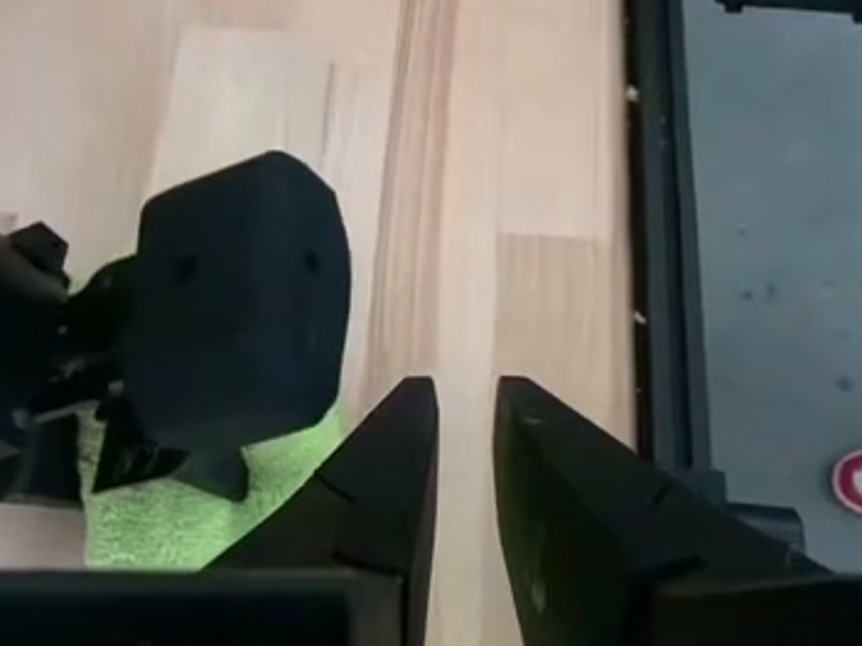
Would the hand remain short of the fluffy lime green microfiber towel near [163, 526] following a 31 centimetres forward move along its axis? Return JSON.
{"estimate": false}
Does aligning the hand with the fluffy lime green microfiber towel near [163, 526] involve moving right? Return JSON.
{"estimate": false}
